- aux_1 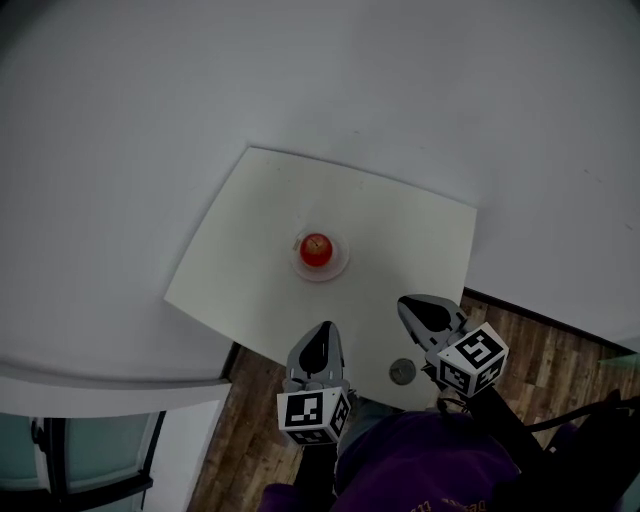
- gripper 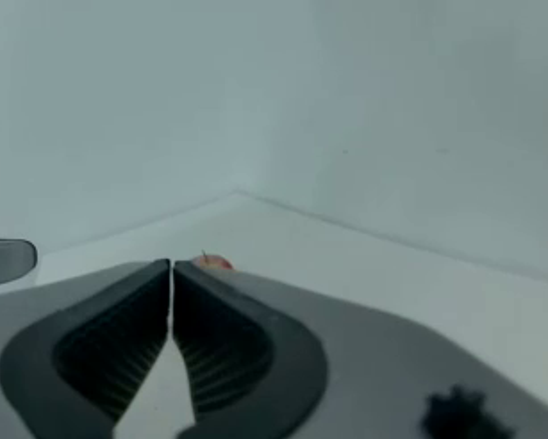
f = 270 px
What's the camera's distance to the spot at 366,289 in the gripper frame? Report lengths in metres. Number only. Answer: 0.435
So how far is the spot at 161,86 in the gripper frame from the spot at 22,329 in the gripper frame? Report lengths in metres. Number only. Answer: 0.753
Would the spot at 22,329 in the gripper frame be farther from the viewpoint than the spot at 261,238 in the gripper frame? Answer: nope
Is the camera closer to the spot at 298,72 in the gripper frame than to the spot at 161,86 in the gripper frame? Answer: yep
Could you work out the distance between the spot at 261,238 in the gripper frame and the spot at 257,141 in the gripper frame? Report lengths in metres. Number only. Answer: 0.263
